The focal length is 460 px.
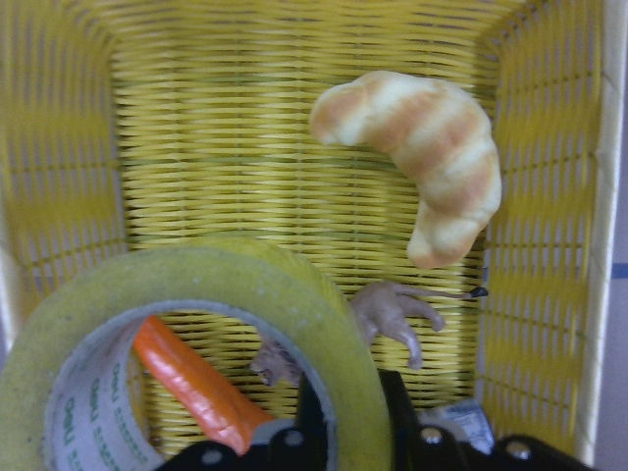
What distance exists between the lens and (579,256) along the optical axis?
21.3 cm

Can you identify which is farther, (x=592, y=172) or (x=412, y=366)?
(x=412, y=366)

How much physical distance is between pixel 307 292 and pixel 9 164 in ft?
0.559

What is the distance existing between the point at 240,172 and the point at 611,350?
0.831 feet

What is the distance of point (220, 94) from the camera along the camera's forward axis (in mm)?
252

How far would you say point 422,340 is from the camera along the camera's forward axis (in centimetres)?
28.1

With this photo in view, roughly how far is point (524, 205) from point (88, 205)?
233mm

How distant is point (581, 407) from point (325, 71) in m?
0.214

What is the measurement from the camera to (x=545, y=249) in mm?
233

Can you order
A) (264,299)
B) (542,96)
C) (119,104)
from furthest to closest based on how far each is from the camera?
(119,104) > (542,96) > (264,299)

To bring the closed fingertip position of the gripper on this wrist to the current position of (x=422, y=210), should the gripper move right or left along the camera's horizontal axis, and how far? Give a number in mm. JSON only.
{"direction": "right", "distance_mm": 47}

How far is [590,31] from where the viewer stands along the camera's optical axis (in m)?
0.200

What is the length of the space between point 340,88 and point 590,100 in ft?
0.374

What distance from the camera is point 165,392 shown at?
28.4 cm

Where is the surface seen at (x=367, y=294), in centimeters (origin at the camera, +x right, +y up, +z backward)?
(3.0, -3.3, -25.9)

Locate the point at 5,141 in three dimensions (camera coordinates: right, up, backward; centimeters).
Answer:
(-14.0, 4.3, -20.4)

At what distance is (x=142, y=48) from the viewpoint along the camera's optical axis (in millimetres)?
244

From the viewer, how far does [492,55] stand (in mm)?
248

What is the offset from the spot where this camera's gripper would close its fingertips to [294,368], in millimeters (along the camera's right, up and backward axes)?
(-24, -15, -92)

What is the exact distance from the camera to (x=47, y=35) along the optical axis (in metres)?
0.216

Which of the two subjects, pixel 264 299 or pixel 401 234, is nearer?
pixel 264 299

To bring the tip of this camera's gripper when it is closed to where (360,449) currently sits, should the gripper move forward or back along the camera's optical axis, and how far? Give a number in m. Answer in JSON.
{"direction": "back", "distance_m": 0.042}

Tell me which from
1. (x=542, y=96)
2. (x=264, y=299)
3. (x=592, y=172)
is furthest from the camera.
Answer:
(x=542, y=96)

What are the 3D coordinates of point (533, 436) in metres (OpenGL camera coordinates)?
(0.120, -0.109, -0.249)

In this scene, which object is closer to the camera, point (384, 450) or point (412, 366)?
point (384, 450)

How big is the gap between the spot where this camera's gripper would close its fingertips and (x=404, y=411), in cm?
3.5

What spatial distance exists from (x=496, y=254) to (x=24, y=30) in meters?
0.266
